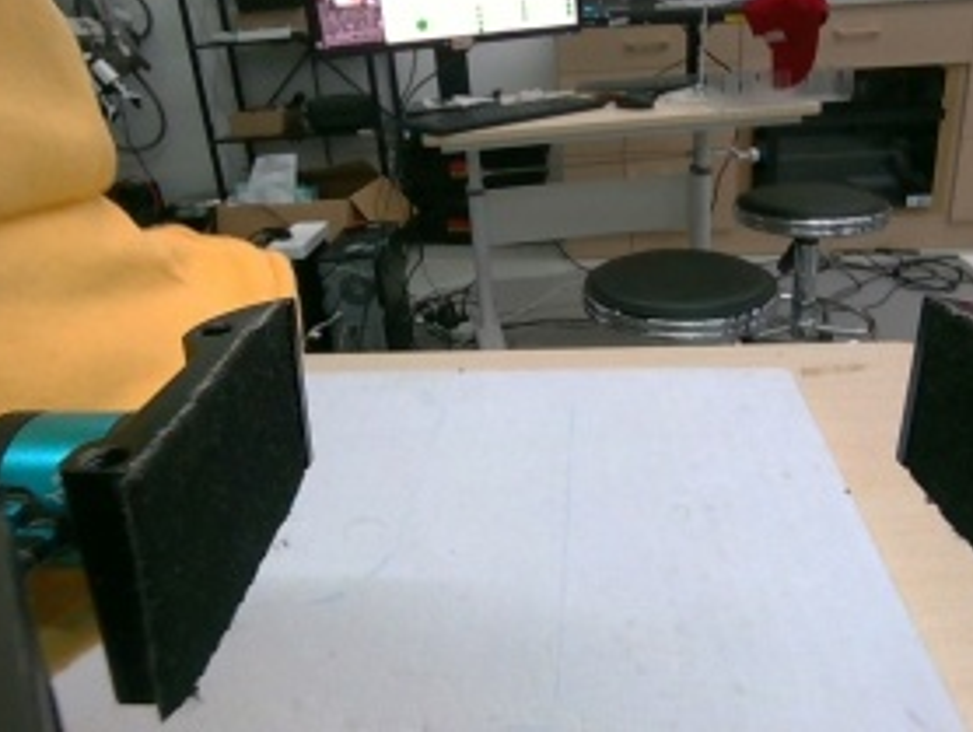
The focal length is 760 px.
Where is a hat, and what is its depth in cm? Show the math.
Location: (785, 12)
Edges: (771, 40), (829, 15)
Span in the image = √((829 - 771)² + (40 - 15)²) = 63 px
Real span ≈ 11.5 cm
Depth = focal length · real span / span in the image = 760 · 11.5 / 63 = 138.7 cm
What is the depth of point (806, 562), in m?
0.299
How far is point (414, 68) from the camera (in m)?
3.142
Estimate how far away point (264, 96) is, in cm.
334.5
